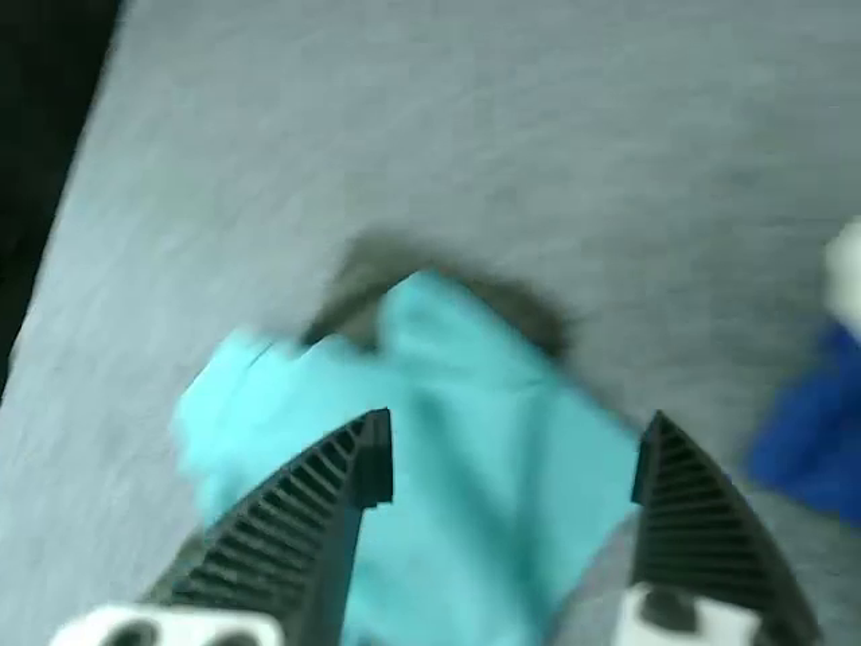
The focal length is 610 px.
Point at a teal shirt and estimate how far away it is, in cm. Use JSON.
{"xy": [471, 431], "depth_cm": 30.1}
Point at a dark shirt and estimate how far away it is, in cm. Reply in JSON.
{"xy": [392, 263], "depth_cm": 33.1}
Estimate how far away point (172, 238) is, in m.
0.37
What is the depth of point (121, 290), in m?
0.37
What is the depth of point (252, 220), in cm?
35.7
